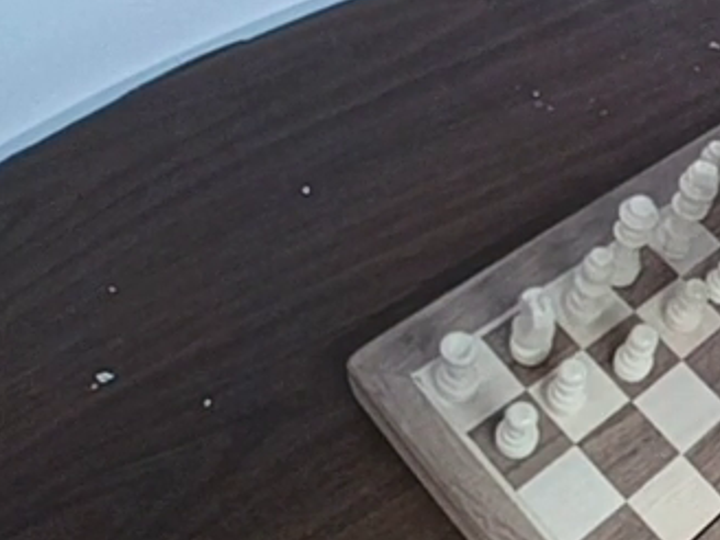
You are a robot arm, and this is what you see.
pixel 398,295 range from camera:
0.344m
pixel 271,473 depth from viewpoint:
0.303m
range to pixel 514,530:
0.255m
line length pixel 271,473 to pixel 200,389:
0.052m
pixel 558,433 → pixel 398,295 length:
0.105m
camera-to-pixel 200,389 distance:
0.327m
